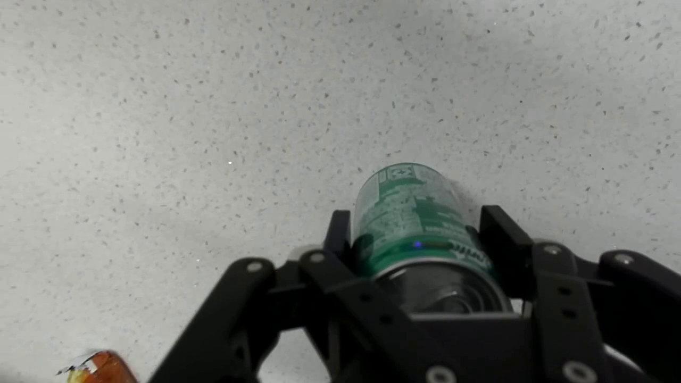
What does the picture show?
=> A black gripper holds a green and silver can over a pale speckled surface, with part of an orange item at the lower left edge.
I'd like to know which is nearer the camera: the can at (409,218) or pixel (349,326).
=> pixel (349,326)
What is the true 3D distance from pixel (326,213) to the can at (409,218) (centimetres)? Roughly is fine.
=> 12
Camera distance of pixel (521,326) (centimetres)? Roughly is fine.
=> 9
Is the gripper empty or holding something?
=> The gripper is holding something between its fingers.
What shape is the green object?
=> Cylindrical
